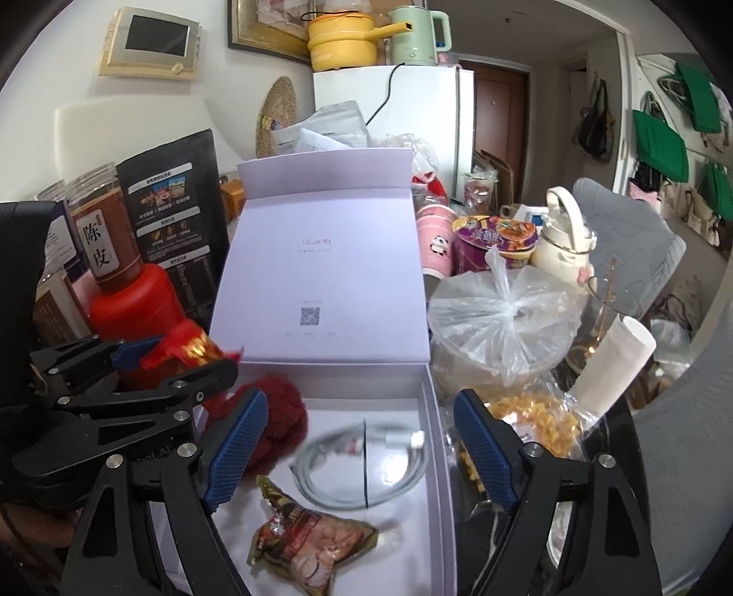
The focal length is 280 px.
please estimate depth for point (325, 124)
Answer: 41.4 centimetres
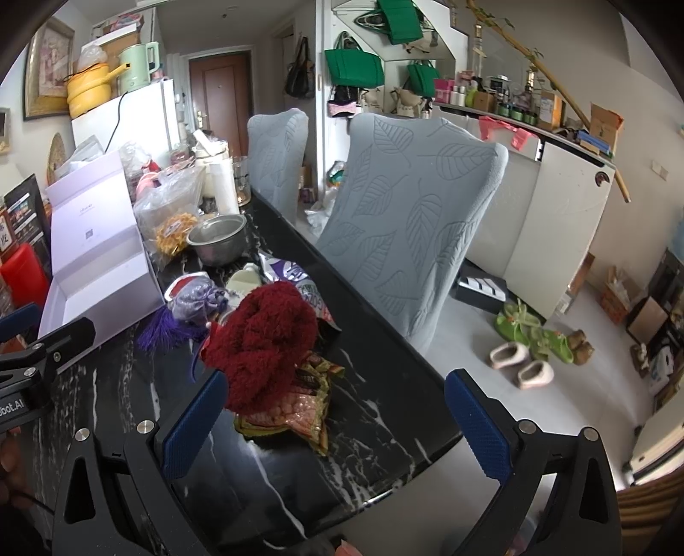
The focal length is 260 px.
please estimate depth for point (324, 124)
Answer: 175.7 centimetres
